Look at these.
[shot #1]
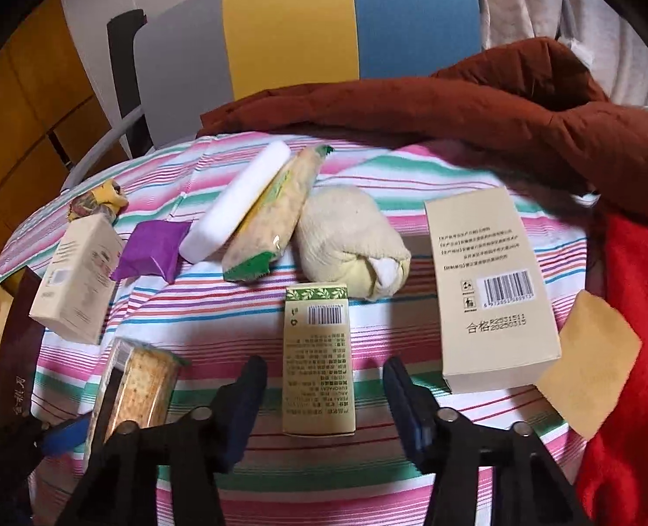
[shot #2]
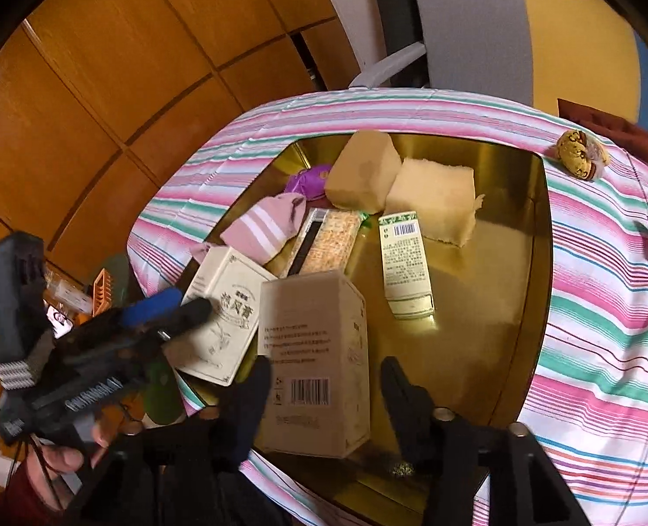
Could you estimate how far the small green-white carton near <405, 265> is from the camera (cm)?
16.8 centimeters
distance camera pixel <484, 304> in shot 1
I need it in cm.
9.2 centimeters
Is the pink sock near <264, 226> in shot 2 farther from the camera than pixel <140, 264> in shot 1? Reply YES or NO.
YES
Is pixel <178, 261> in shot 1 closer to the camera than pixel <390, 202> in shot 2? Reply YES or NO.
YES
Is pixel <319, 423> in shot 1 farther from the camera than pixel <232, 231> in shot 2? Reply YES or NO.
NO
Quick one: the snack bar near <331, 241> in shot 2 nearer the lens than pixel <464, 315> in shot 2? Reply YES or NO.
NO
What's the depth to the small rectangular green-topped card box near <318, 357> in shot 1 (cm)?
10.6 centimeters
